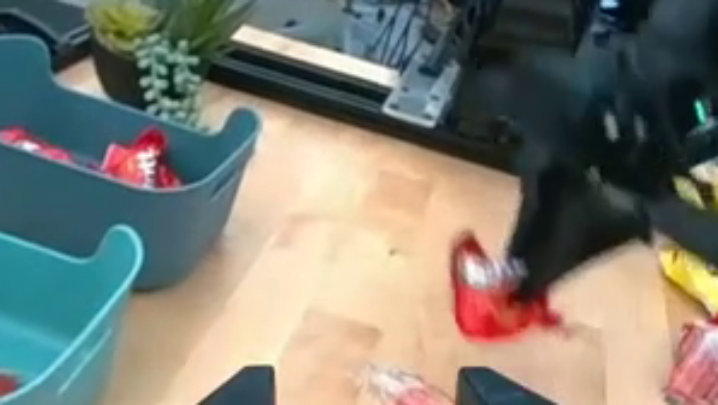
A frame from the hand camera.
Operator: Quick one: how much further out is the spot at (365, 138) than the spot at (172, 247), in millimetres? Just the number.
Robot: 285
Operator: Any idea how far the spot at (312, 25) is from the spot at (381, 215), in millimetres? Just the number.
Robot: 2885
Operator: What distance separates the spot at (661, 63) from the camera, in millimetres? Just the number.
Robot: 392
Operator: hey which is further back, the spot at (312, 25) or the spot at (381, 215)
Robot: spot at (312, 25)
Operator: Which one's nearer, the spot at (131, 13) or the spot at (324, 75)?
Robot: spot at (131, 13)
